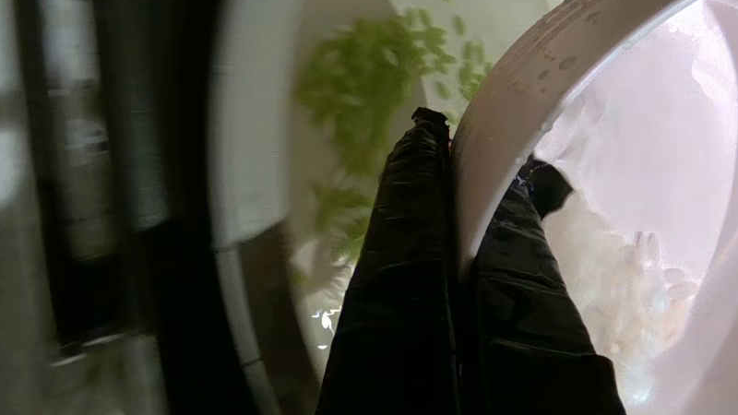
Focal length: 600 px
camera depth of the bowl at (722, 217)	0.17 m
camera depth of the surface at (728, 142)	0.17 m
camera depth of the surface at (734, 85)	0.16 m
